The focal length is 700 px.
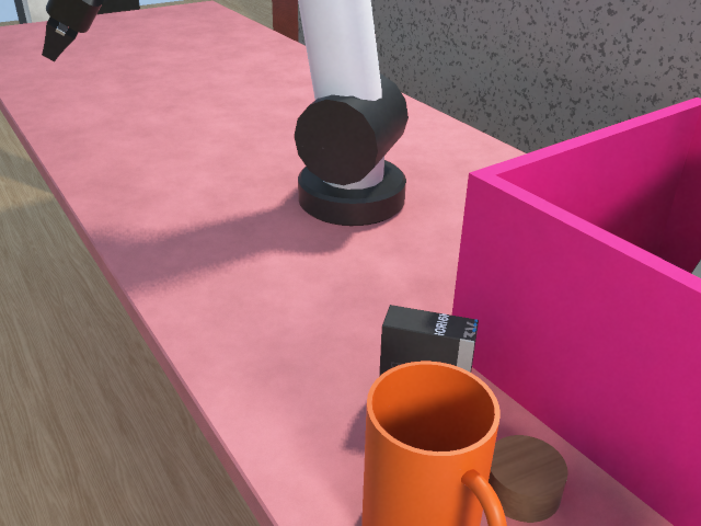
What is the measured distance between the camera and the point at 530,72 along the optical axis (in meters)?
1.255

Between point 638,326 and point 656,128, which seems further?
point 656,128

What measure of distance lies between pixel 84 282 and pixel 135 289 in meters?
1.269

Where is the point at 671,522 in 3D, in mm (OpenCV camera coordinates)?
(214, 173, 470)

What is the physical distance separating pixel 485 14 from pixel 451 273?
767 millimetres

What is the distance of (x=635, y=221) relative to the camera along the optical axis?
2.260ft

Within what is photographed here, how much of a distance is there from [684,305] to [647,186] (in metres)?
0.291

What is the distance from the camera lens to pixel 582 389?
500mm

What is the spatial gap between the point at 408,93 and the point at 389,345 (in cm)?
114.0

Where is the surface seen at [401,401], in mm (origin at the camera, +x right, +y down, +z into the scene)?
(33, 89, 449)

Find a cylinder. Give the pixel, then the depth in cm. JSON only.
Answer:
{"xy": [528, 478], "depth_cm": 46.7}

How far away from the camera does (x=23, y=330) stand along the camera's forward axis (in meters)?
1.679

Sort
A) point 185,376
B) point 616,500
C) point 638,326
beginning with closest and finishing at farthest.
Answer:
point 638,326, point 616,500, point 185,376

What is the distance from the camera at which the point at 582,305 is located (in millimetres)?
476

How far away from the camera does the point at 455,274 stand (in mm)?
719

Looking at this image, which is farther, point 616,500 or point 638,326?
point 616,500

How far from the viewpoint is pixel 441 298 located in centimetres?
68.3

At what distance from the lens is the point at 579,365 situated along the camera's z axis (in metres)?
0.495
